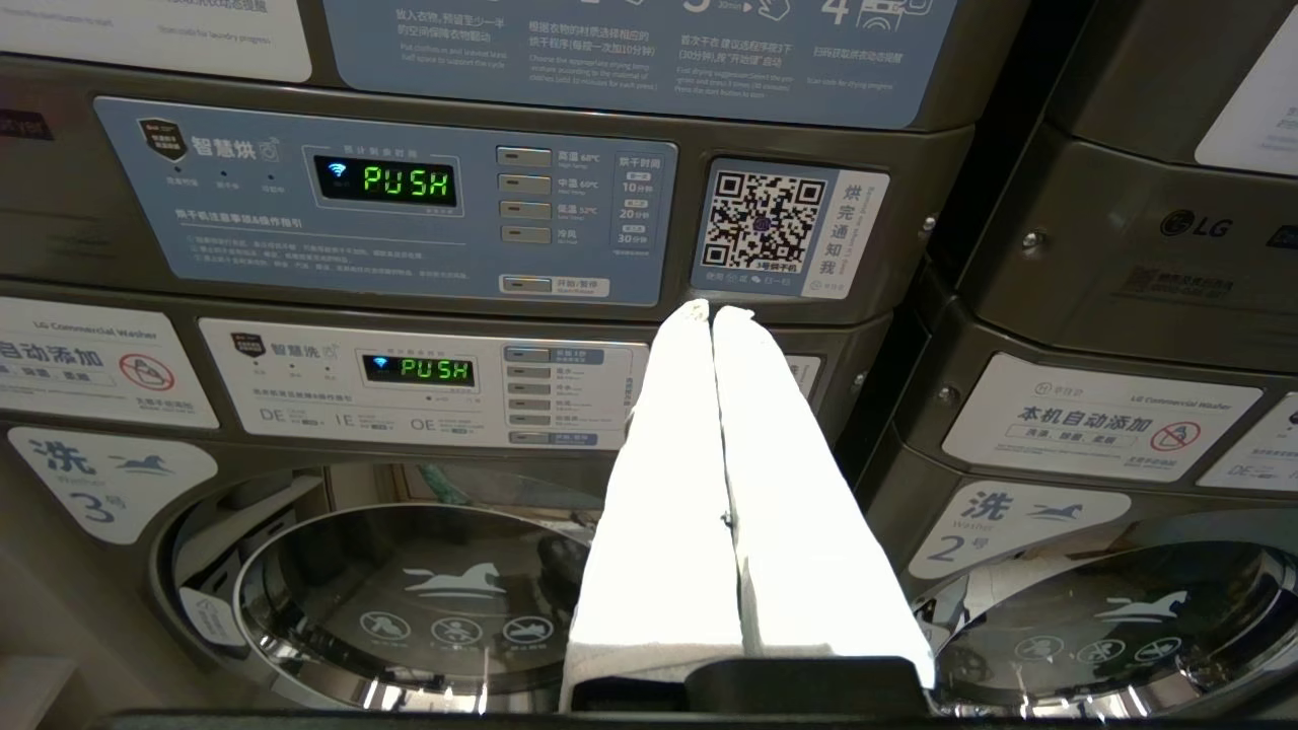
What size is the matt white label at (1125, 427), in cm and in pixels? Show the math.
Physical span: about 19.1 cm
Edge pixels: (967, 405), (1216, 440)
Apparent span = sqrt((1216 - 967)^2 + (440 - 405)^2) = 251 px
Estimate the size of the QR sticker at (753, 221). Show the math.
Physical span: about 6.2 cm
Edge pixels: (709, 217), (814, 227)
Apparent span = sqrt((814 - 709)^2 + (227 - 217)^2) = 105 px
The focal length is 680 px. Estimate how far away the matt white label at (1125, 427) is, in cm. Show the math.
Distance = focal length * physical span / apparent span = 680 * 19.1 / 251 = 51.7 cm
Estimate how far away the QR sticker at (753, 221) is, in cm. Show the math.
Distance = focal length * physical span / apparent span = 680 * 6.2 / 105 = 40.2 cm
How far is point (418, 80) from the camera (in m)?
0.311
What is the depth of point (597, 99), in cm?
32.3
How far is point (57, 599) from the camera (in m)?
0.647
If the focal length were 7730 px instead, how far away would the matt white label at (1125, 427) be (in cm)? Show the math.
Distance = focal length * physical span / apparent span = 7730 * 19.1 / 251 = 588.2 cm
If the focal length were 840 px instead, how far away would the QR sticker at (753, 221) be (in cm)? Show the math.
Distance = focal length * physical span / apparent span = 840 * 6.2 / 105 = 49.6 cm
